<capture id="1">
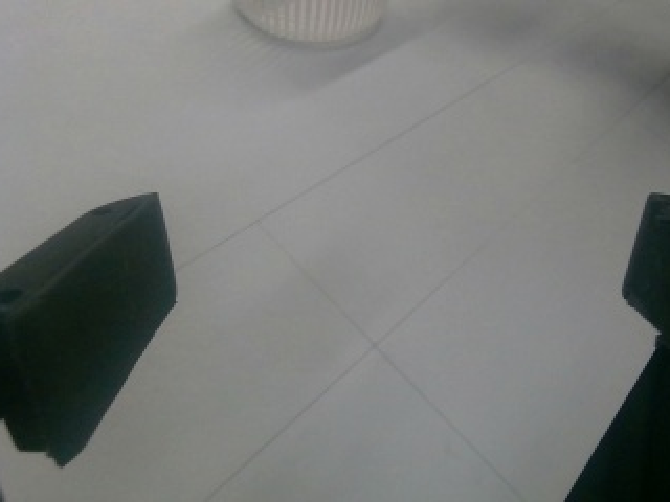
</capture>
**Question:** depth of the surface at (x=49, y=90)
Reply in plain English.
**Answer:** Roughly 28.1 centimetres.

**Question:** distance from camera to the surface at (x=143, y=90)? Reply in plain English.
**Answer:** 29.2 centimetres, roughly.

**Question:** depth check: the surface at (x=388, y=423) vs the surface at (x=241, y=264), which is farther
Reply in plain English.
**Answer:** Farther: the surface at (x=241, y=264)

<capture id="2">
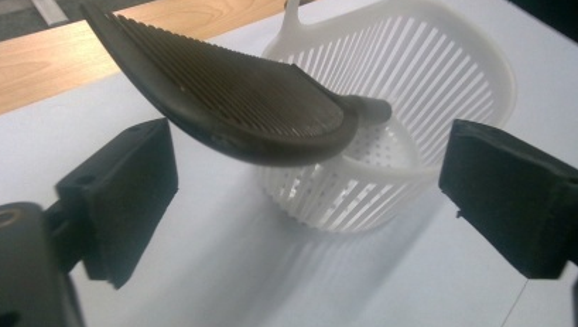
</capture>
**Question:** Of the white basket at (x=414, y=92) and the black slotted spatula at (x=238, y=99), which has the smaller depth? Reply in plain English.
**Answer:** The black slotted spatula is in front.

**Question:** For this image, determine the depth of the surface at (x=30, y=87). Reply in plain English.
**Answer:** Estimated at 23.7 centimetres.

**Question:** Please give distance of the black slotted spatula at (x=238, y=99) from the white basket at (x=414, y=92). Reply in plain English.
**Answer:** Roughly 18.1 centimetres.

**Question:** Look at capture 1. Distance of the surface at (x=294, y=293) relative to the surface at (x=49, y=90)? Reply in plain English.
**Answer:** It's about 19.4 centimetres.

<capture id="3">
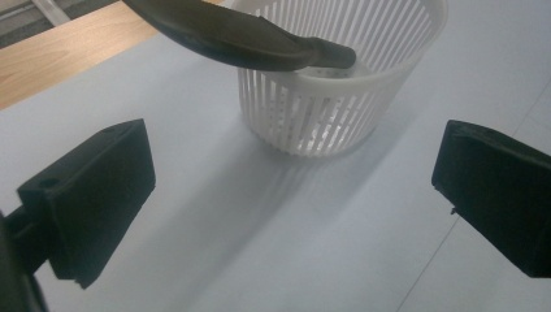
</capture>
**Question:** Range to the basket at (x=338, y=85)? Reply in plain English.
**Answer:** 13.5 centimetres from the camera.

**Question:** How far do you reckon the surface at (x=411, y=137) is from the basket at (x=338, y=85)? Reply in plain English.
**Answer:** That's roughly 13.2 centimetres.

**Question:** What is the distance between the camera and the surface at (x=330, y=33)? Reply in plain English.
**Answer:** The surface at (x=330, y=33) sits about 24.8 centimetres away.

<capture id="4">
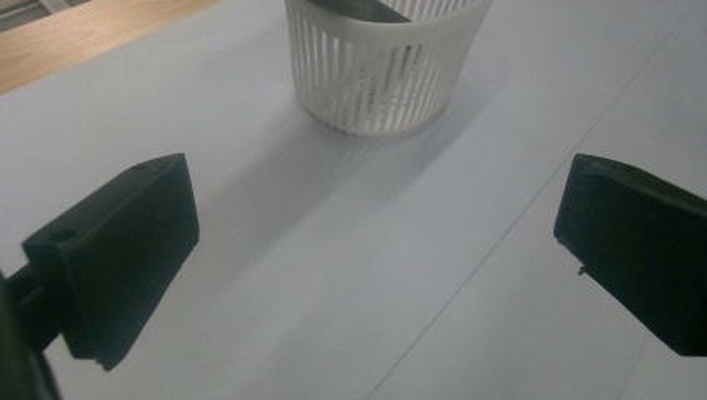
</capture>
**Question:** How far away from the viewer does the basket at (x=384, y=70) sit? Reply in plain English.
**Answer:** It's 19.1 centimetres away.

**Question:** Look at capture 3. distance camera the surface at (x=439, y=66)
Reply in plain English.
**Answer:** About 28.0 centimetres.

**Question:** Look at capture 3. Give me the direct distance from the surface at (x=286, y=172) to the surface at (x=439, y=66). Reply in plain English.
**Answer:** Around 19.8 centimetres.

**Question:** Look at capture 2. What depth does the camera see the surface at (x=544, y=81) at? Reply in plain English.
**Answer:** Roughly 32.5 centimetres from the viewpoint.

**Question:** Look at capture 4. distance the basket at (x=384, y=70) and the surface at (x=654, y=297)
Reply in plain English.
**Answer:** It's about 15.7 centimetres.

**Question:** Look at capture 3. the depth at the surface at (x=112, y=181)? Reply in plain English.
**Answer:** 6.8 centimetres or so.

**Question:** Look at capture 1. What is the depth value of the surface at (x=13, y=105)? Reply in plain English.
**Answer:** Approximately 27.1 centimetres.

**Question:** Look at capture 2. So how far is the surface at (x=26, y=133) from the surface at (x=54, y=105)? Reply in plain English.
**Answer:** Roughly 2.6 centimetres.

